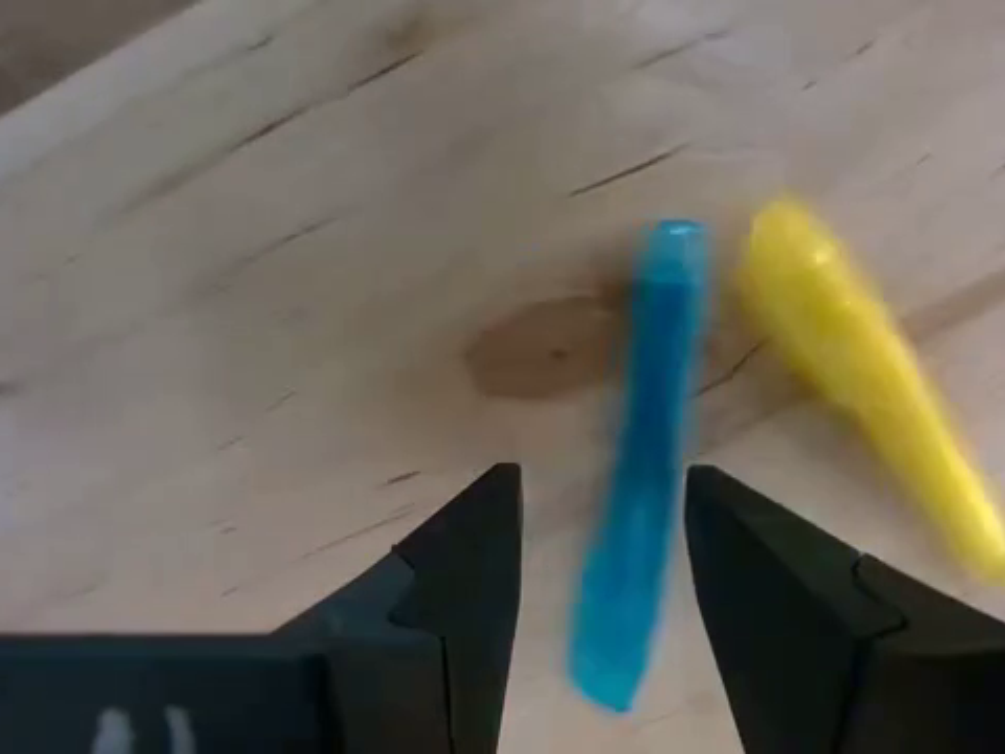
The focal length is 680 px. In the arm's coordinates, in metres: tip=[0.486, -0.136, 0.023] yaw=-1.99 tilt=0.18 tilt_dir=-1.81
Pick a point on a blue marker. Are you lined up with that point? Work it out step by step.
Blue marker: at (635, 461)
Going straight down, the gripper lands at: (603, 478)
Offset right in the picture ≈ 0.005 m
Offset up in the picture ≈ 0.003 m
Picture right, in the arm's axes = (cos(yaw), sin(yaw)) = (cos(-1.99), sin(-1.99)) = (-0.407, -0.913)
Picture up, in the arm's axes = (-sin(yaw), cos(yaw)) = (0.913, -0.407)
Move = offset right × picture right + offset up × picture up = 0.005 × (-0.407, -0.913) + 0.003 × (0.913, -0.407) = (0.001, -0.006) m
New position = tip + move = (0.486, -0.136) + (0.001, -0.006) = (0.487, -0.142) m
Distance to move = √(0.001² + (-0.006)²) = 0.006 m
Lined up (within 0.02 m)? 0.006 < 0.02, so yes
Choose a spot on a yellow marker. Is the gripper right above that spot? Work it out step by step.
Yellow marker: at (874, 378)
Going straight down, the gripper lands at: (603, 478)
Offset right in the picture ≈ 0.045 m
Offset up in the picture ≈ 0.018 m
Picture right, in the arm's axes = (cos(yaw), sin(yaw)) = (cos(-1.99), sin(-1.99)) = (-0.407, -0.913)
Picture up, in the arm's axes = (-sin(yaw), cos(yaw)) = (0.913, -0.407)
Move = offset right × picture right + offset up × picture up = 0.045 × (-0.407, -0.913) + 0.018 × (0.913, -0.407) = (-0.002, -0.048) m
New position = tip + move = (0.486, -0.136) + (-0.002, -0.048) = (0.484, -0.184) m
Distance to move = √((-0.002)² + (-0.048)²) = 0.048 m
Lined up (within 0.02 m)? 0.048 ≥ 0.02, so no
